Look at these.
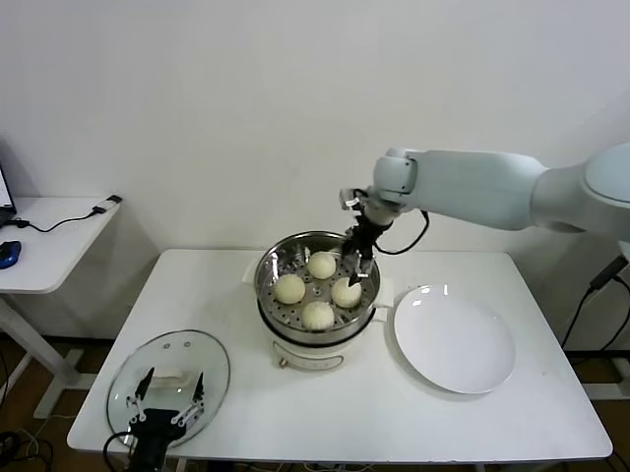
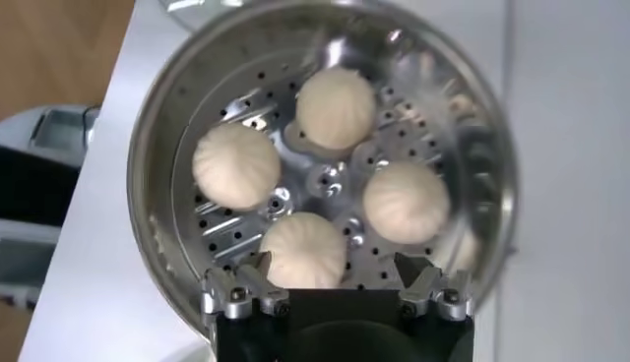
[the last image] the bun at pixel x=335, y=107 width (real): 72 millimeters.
